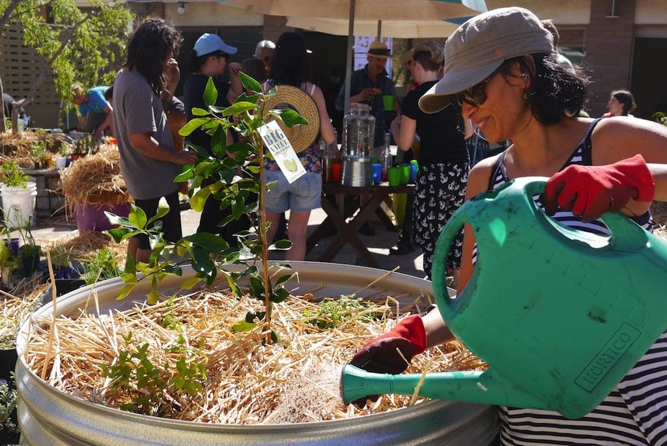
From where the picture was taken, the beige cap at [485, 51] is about 192 cm away.
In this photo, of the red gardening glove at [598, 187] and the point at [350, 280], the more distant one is the point at [350, 280].
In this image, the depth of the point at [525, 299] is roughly 173 cm.
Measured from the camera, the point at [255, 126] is 196 cm away.
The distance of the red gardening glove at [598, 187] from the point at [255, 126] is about 64 cm.
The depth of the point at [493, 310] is 174 cm.
